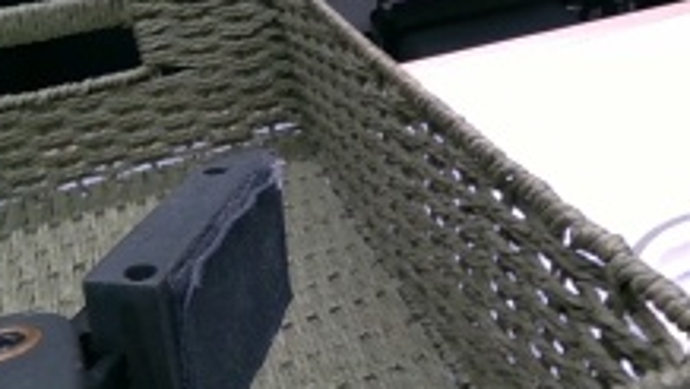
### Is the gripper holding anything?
No, nothing can be seen held in the gripper.

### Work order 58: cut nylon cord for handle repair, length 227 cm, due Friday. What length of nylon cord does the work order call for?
227 cm

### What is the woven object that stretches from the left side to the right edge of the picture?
A woven basket

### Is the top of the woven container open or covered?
Open

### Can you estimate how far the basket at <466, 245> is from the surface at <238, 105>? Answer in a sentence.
They're about 10.5 in apart.

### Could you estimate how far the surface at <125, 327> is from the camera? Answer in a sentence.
I'd estimate 3.0 in.

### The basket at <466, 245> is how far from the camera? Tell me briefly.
About 9.1 in from the camera.

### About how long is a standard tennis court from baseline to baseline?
A standard tennis court is about 23.77 metres (78 feet) long.

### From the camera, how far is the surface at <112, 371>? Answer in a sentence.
It's roughly 3.0 in from the lens.

